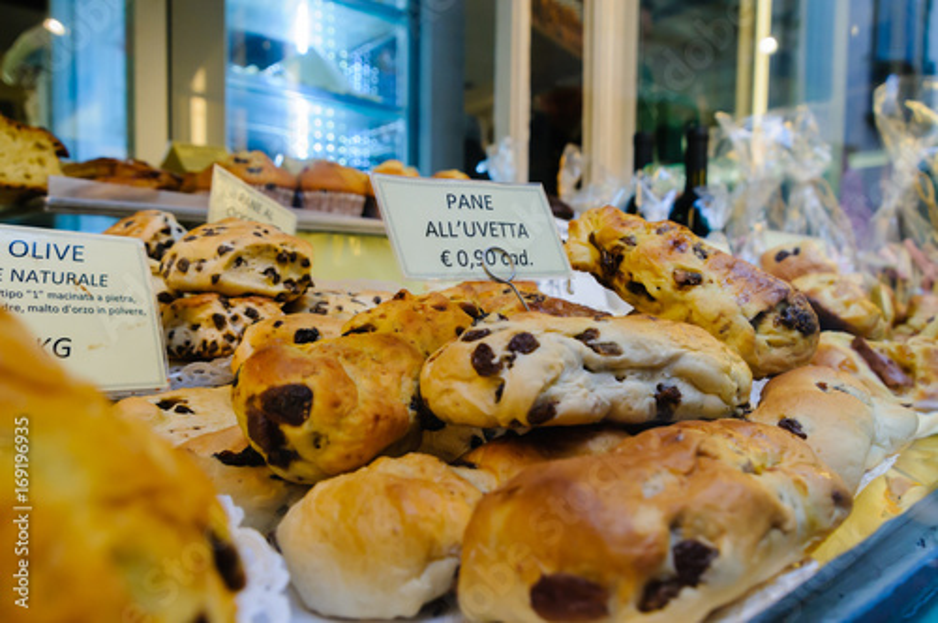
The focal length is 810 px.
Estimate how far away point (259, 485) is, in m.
0.340
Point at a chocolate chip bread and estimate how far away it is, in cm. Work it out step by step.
Pixel: (582, 372)
Endpoints: (421, 376), (747, 372)
Apparent span = sqrt((747 - 421)^2 + (376 - 372)^2) = 326 px
Real span ≈ 13.5 cm
Depth = focal length * real span / apparent span = 810 * 13.5 / 326 = 33.5 cm
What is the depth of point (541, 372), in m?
0.322
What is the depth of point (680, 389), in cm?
34.2
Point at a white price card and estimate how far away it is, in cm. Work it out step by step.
Pixel: (469, 229)
Endpoints: (381, 212), (561, 246)
Apparent span = sqrt((561 - 381)^2 + (246 - 212)^2) = 183 px
Real span ≈ 9.2 cm
Depth = focal length * real span / apparent span = 810 * 9.2 / 183 = 40.7 cm
